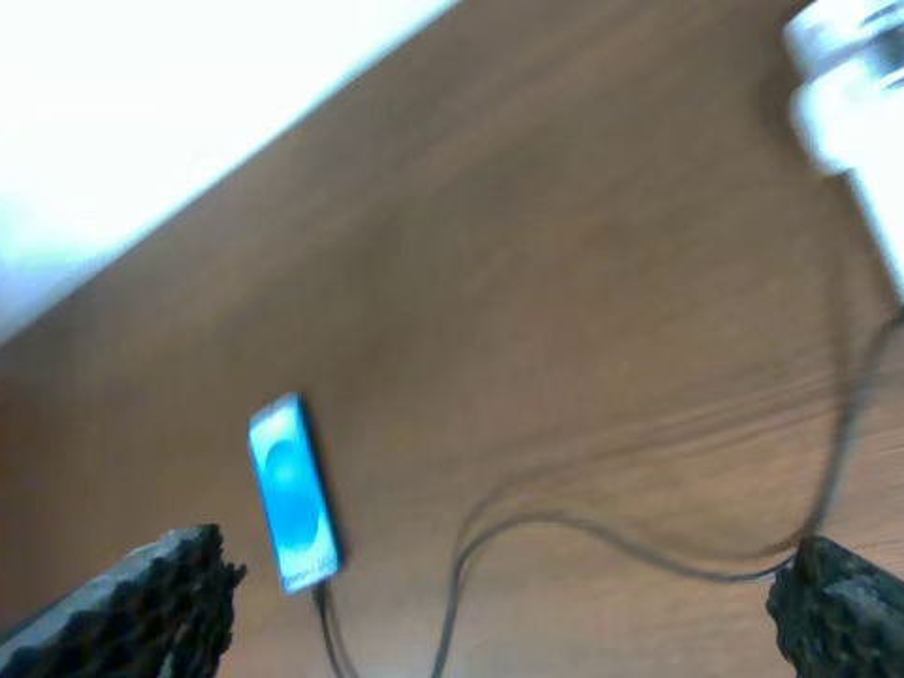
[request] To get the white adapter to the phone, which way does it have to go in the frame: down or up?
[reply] Down.
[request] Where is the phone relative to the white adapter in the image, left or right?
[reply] Left.
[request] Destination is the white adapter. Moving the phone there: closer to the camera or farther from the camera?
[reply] Closer.
